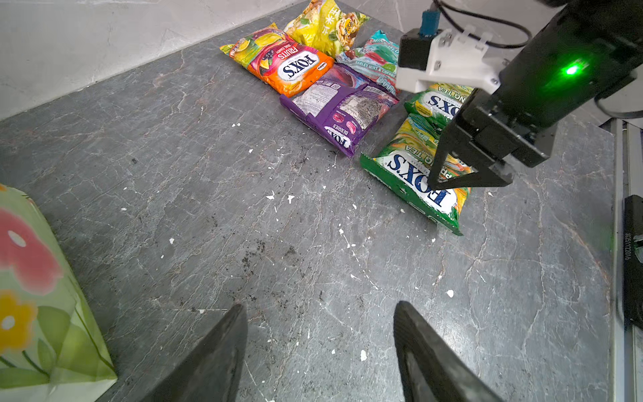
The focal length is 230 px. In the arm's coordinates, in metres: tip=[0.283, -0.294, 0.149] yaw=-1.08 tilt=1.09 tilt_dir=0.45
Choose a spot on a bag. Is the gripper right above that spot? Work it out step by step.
Bag: at (57, 364)
Spot straight below the gripper: (309, 342)
Gap right in the picture ≈ -0.161 m
Gap up in the picture ≈ -0.016 m
Picture right, in the arm's axes = (cos(yaw), sin(yaw)) = (cos(-1.08), sin(-1.08)) = (0.471, -0.882)
Picture up, in the arm's axes = (-sin(yaw), cos(yaw)) = (0.882, 0.471)
Move = gap right × picture right + gap up × picture up = -0.161 × (0.471, -0.882) + (-0.016) × (0.882, 0.471) = (-0.090, 0.134) m
Target = tip + move = (0.283, -0.294) + (-0.090, 0.134) = (0.193, -0.160) m
Length of the move = √((-0.090)² + 0.134²) = 0.161 m
Lined up (within 0.02 m)? 0.161 ≥ 0.02, so no
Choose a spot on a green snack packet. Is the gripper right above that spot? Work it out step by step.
Green snack packet: at (400, 166)
Spot straight below the gripper: (309, 342)
Gap right in the picture ≈ 0.104 m
Gap up in the picture ≈ 0.167 m
Picture right, in the arm's axes = (cos(yaw), sin(yaw)) = (cos(-1.08), sin(-1.08)) = (0.471, -0.882)
Picture up, in the arm's axes = (-sin(yaw), cos(yaw)) = (0.882, 0.471)
Move = gap right × picture right + gap up × picture up = 0.104 × (0.471, -0.882) + 0.167 × (0.882, 0.471) = (0.196, -0.013) m
Target = tip + move = (0.283, -0.294) + (0.196, -0.013) = (0.479, -0.307) m
Length of the move = √(0.196² + (-0.013)²) = 0.196 m
Lined up (within 0.02 m)? 0.196 ≥ 0.02, so no
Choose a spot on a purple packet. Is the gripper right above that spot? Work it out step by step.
Purple packet: at (342, 105)
Spot straight below the gripper: (309, 342)
Gap right in the picture ≈ 0.039 m
Gap up in the picture ≈ 0.270 m
Picture right, in the arm's axes = (cos(yaw), sin(yaw)) = (cos(-1.08), sin(-1.08)) = (0.471, -0.882)
Picture up, in the arm's axes = (-sin(yaw), cos(yaw)) = (0.882, 0.471)
Move = gap right × picture right + gap up × picture up = 0.039 × (0.471, -0.882) + 0.270 × (0.882, 0.471) = (0.257, 0.093) m
Target = tip + move = (0.283, -0.294) + (0.257, 0.093) = (0.540, -0.201) m
Length of the move = √(0.257² + 0.093²) = 0.273 m
Lined up (within 0.02 m)? 0.273 ≥ 0.02, so no
